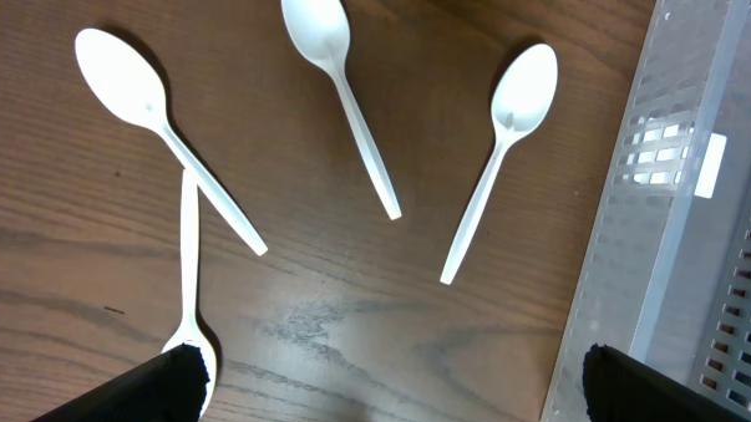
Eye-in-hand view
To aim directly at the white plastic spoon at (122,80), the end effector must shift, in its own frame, up.
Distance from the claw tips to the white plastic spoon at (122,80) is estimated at 256mm.
